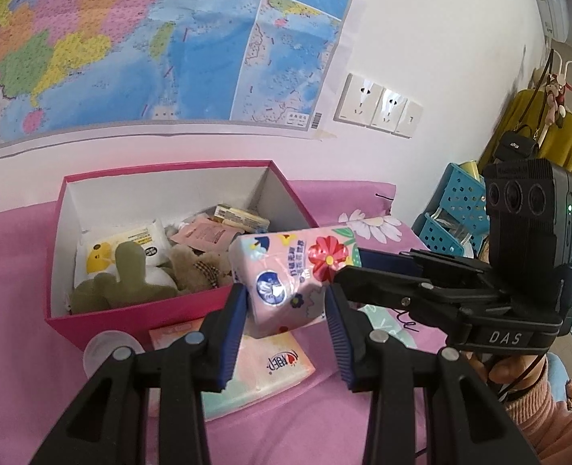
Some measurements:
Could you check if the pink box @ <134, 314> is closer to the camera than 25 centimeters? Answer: yes
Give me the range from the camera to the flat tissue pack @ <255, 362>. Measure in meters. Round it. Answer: roughly 0.18 meters
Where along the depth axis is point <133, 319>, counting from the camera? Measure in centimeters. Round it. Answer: roughly 16 centimeters
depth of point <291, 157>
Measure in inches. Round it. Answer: roughly 16 inches
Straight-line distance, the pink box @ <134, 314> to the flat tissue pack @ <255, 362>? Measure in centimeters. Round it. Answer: roughly 10 centimeters
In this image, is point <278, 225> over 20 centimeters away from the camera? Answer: yes
